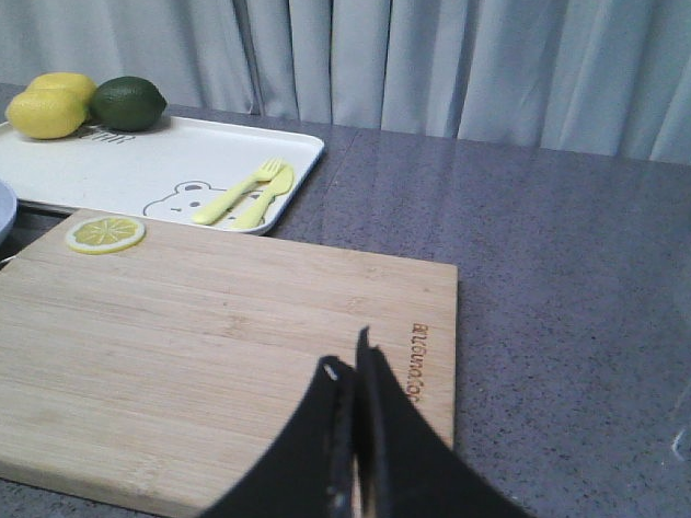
> If you measured from the camera, how much farther would pixel <464, 407> be than pixel <211, 455> in centimeters? Number only.
5.7
> Estimate depth: pixel <319, 130>. Use centimeters. Number only.
74.5
> In terms of depth, which comes first from the camera: pixel <50, 438> or pixel <413, 116>?
pixel <50, 438>
> Pixel <656, 482> is less than 20 centimetres from camera, true? (Y/N)
N
